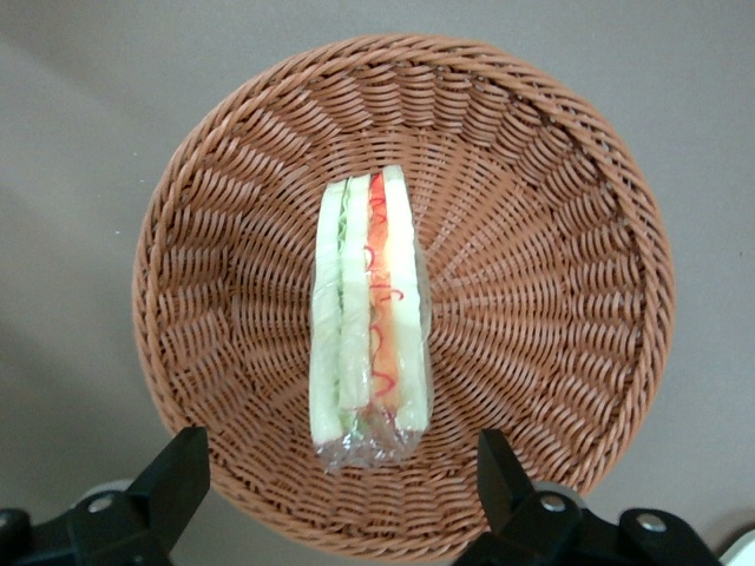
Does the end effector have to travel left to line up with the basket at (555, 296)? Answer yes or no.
No.
